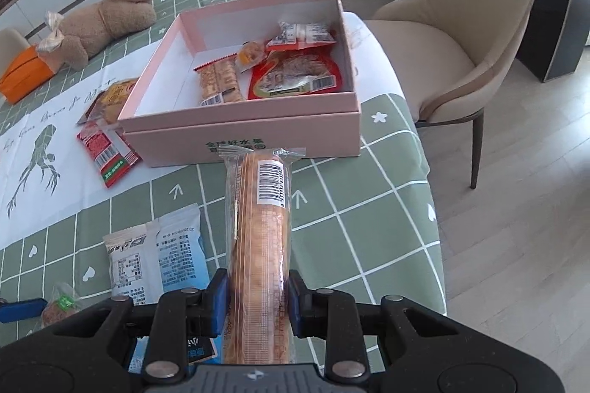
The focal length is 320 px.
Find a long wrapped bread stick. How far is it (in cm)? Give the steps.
Position in the image: (260, 221)
Edges: (227, 254), (290, 254)
Apparent size = 290 - 227 = 63 px
Real size ≈ 2.6 cm
Distance = focal length * real size / apparent size = 320 * 2.6 / 63 = 13.2 cm
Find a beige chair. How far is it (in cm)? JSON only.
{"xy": [463, 44], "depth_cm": 71.9}
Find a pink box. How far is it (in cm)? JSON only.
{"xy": [252, 129], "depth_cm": 23.4}
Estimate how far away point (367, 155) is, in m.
0.25
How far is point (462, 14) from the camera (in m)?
0.65
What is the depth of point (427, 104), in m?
0.66
